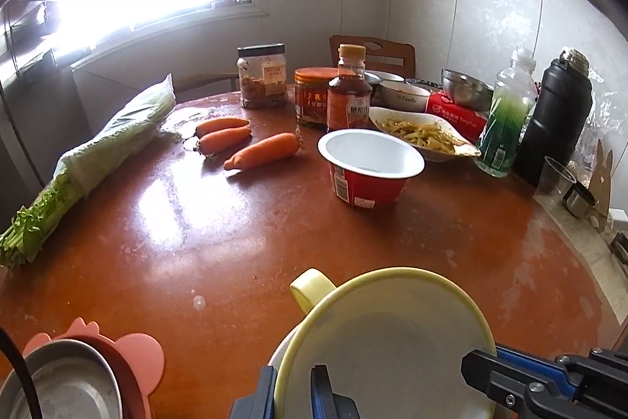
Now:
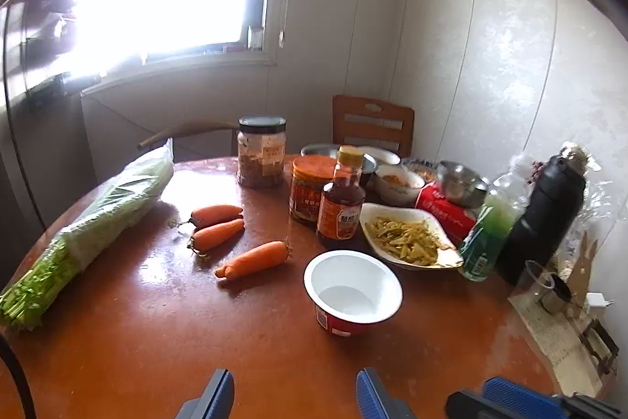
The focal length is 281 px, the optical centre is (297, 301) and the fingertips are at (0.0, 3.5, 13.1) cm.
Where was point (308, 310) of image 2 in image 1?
[326, 189]
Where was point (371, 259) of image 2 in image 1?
[386, 134]
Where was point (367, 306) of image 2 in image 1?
[389, 169]
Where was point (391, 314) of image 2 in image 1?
[416, 173]
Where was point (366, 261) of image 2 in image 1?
[382, 138]
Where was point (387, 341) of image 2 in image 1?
[415, 215]
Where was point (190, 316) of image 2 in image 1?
[199, 207]
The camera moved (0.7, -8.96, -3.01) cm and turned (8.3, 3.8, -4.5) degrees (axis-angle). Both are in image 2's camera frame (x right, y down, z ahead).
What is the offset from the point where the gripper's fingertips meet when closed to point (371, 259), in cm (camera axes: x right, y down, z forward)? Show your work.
Same point in image 1: (386, 134)
Lens distortion: too large to triangulate
Depth ≈ 33.3 cm
Right of the camera ≈ 9.0 cm
Down from the camera ≈ -5.2 cm
Offset = (right, down, depth) - fingertips = (9.0, -5.2, 33.3) - (0.0, 3.5, 13.1) = (9.0, -8.7, 20.2) cm
Between the fingers? no
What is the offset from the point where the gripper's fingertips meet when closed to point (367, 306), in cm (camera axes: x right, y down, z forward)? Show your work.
Same point in image 1: (389, 169)
Lens distortion: too large to triangulate
Depth ≈ 34.4 cm
Right of the camera ≈ 8.8 cm
Down from the camera ≈ 0.7 cm
Offset = (right, down, depth) - fingertips = (8.8, 0.7, 34.4) - (0.0, 3.5, 13.1) = (8.8, -2.8, 21.3) cm
Between the fingers? no
